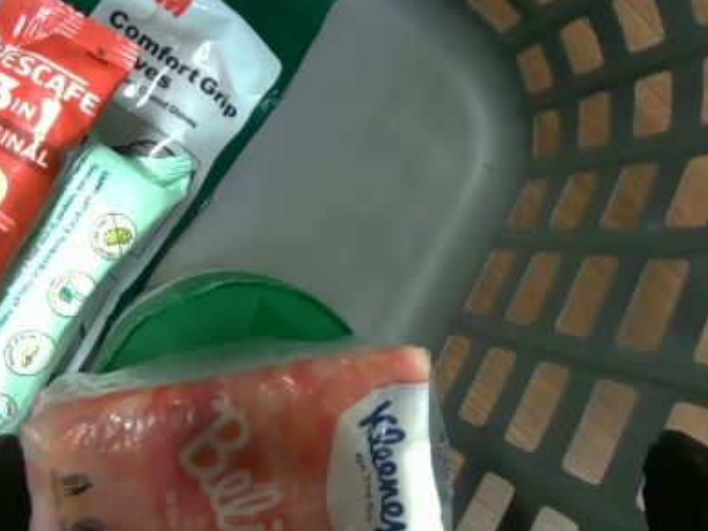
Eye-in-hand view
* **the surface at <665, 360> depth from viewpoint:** 14.4 cm.
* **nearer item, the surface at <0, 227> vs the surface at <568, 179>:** The surface at <0, 227>.
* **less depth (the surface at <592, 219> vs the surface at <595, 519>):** The surface at <595, 519>.
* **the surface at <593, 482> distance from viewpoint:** 14.3 cm.
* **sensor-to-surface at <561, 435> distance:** 15.8 cm.
